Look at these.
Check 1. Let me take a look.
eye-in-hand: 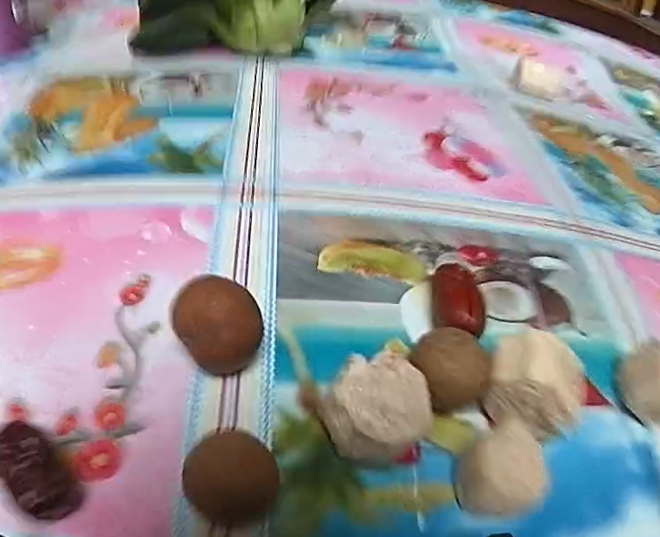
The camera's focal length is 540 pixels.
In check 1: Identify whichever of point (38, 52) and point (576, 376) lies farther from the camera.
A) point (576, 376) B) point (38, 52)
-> B)
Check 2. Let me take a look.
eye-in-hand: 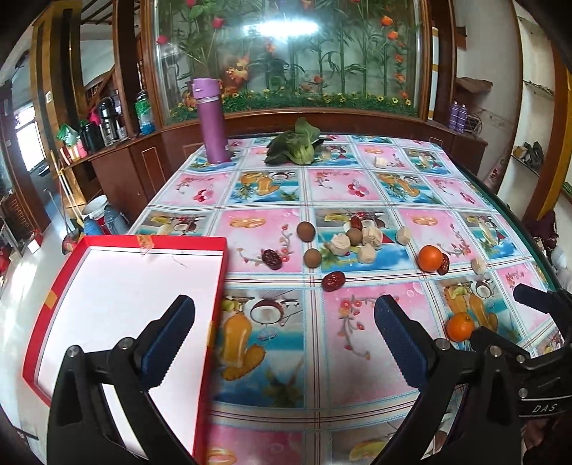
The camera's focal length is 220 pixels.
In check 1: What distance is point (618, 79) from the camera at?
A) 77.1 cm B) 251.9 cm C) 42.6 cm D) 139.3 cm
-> C)
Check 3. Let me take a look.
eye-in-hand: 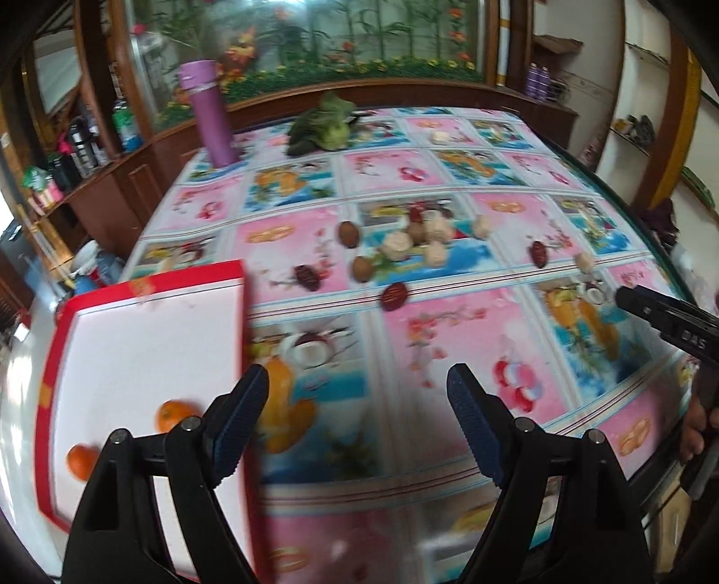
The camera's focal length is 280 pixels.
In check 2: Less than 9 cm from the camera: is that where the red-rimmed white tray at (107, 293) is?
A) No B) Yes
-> A)
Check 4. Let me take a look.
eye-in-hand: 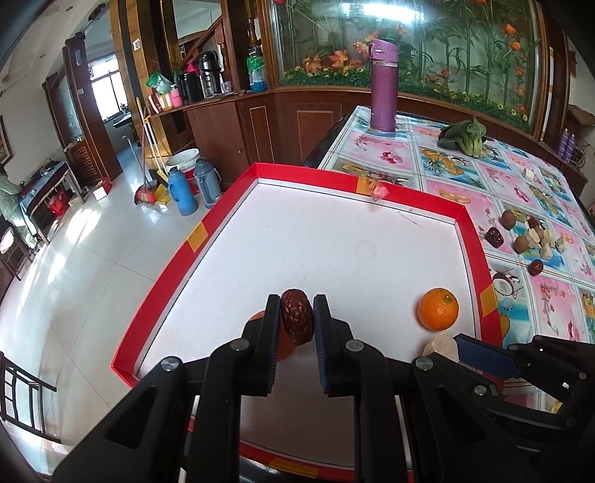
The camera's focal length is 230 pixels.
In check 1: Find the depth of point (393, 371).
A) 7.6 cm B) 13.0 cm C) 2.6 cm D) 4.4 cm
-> B)
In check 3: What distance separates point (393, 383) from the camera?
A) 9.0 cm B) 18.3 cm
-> B)
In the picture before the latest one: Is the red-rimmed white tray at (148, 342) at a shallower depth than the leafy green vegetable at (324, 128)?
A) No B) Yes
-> B)
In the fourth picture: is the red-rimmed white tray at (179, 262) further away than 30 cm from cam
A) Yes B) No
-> B)
